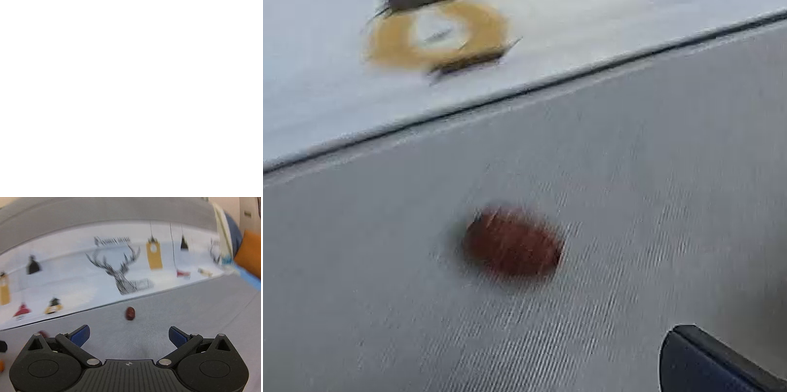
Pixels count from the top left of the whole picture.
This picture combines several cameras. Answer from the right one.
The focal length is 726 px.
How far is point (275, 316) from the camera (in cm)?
23.0
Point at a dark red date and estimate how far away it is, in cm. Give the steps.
Position in the image: (511, 245)
Edge pixels: (508, 282), (512, 209)
Size in pixels = sqrt((512 - 508)^2 + (282 - 209)^2) = 73 px
Physical size: about 2.5 cm
Depth = focal length * physical size / size in pixels = 726 * 2.5 / 73 = 24.9 cm
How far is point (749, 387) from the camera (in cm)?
10.2
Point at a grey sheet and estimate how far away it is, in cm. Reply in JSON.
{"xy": [742, 207], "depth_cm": 26.1}
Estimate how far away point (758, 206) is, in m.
0.262
